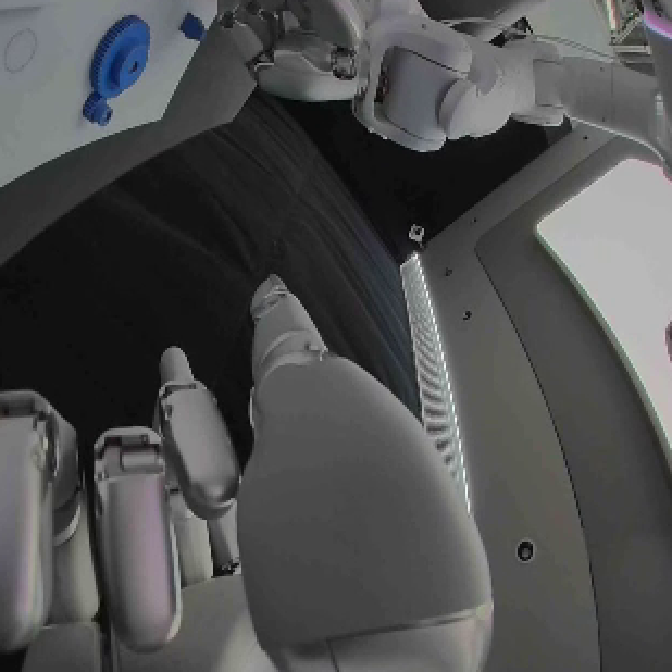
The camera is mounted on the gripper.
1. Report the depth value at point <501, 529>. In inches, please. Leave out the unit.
51.0
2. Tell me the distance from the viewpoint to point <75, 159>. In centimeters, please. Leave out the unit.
19.8
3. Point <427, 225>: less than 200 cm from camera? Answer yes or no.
no
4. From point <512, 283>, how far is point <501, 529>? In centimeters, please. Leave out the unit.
148.8
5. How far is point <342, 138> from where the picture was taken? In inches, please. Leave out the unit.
105.1
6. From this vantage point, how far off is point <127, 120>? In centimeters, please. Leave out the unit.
24.2
